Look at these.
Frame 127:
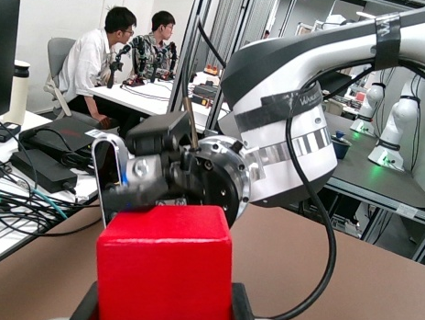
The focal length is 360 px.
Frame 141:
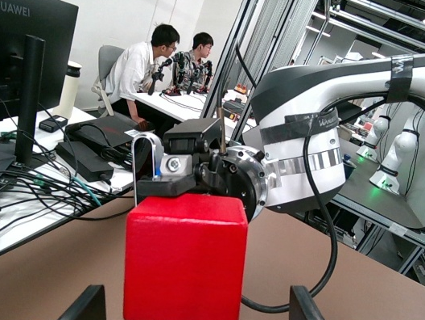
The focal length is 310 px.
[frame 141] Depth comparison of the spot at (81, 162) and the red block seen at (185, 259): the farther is the spot at (81, 162).
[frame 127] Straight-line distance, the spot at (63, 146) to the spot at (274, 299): 716 millimeters.
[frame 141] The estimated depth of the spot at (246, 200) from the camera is 336 millimeters.
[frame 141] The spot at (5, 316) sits 469 millimeters from the camera.
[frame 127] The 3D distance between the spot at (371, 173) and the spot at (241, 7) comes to 1233 millimeters.
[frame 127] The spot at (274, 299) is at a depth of 770 millimeters.
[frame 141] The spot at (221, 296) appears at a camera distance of 185 millimeters.
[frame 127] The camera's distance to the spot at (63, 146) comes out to 1024 millimeters.
